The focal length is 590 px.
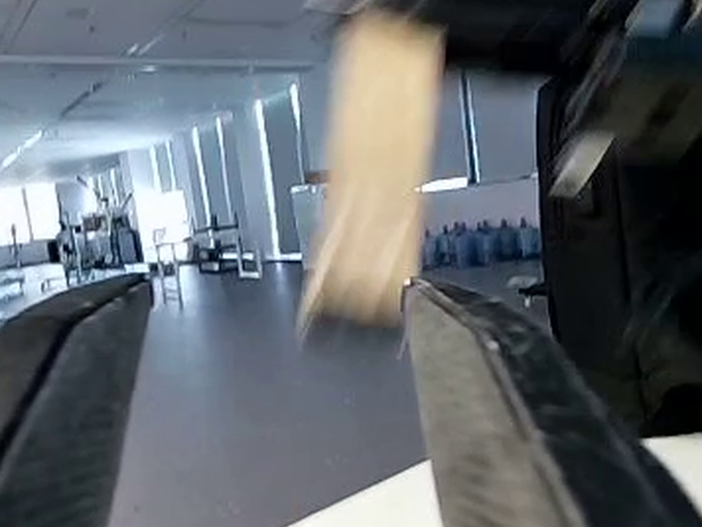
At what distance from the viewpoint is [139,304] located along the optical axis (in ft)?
0.29

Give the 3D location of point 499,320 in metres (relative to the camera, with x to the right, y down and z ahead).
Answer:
(0.018, 0.007, 0.075)

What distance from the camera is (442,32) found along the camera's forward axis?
172mm

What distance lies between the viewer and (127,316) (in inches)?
3.26

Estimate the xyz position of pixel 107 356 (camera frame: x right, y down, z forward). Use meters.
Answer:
(-0.032, 0.012, 0.075)

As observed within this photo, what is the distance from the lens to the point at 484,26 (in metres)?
0.18

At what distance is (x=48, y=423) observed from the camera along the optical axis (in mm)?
60

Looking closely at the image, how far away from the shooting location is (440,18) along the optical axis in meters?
0.17

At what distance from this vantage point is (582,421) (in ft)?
0.20

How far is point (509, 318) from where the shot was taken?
76 mm

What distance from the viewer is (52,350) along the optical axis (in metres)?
0.07

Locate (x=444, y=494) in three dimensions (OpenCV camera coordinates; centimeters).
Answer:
(1.2, 3.0, 7.9)
